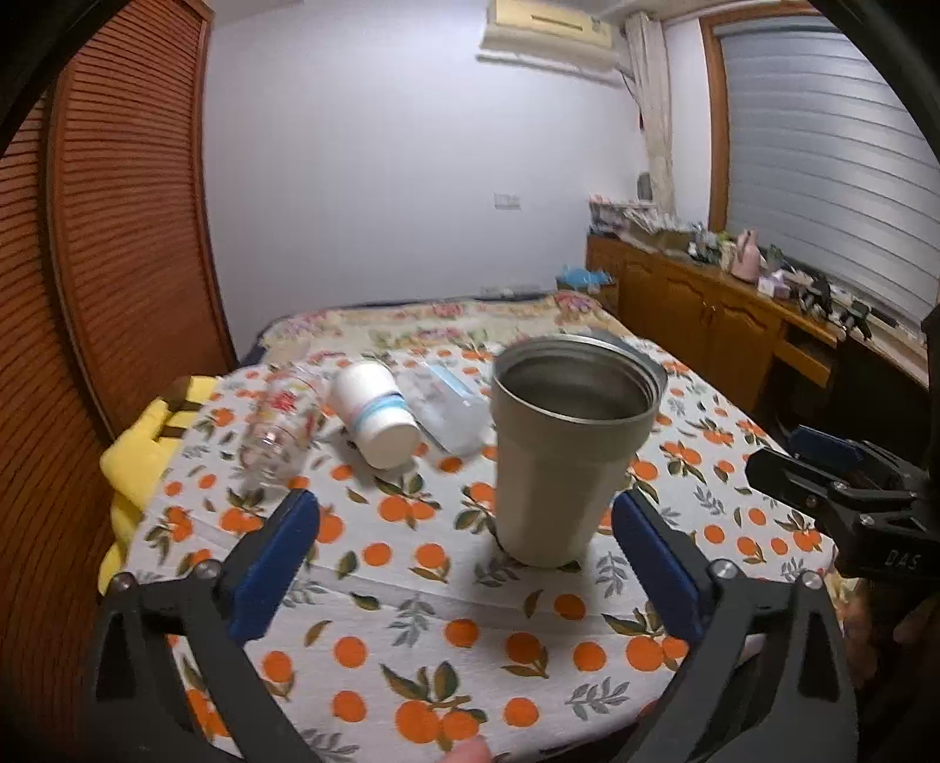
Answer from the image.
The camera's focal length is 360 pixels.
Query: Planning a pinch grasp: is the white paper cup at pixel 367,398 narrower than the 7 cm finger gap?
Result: yes
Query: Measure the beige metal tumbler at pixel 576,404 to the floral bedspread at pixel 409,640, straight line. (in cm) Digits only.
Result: 17.7
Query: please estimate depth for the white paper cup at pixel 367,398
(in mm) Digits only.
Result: 296
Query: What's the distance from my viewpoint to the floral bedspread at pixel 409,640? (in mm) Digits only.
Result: 173
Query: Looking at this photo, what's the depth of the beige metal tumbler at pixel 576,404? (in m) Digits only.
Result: 0.217
